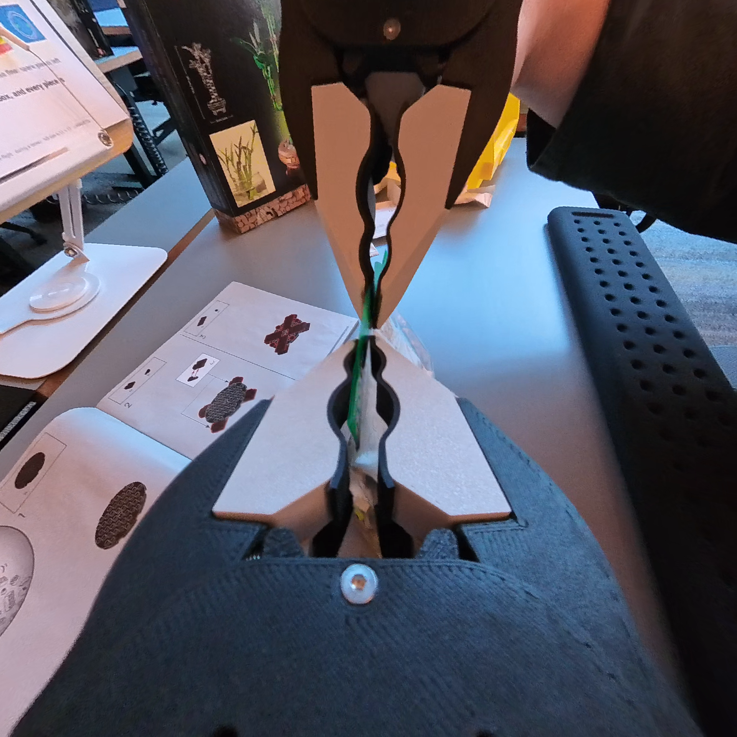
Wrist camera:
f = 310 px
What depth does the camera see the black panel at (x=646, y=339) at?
0.279 m.

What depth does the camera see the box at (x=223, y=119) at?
0.368 m.

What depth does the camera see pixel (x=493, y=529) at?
0.062 m.

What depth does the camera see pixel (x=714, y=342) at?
1.166 m.

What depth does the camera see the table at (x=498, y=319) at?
0.331 m.

